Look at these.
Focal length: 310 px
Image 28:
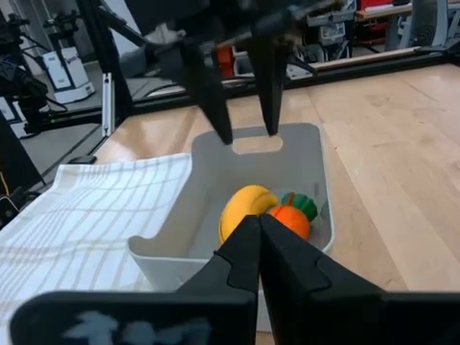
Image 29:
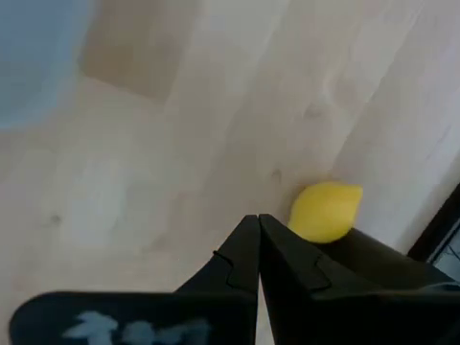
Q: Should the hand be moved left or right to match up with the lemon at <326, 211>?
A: Right
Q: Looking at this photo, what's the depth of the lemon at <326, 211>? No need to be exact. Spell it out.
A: Nine inches
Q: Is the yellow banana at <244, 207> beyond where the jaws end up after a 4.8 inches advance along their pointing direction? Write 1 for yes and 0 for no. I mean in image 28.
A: 1
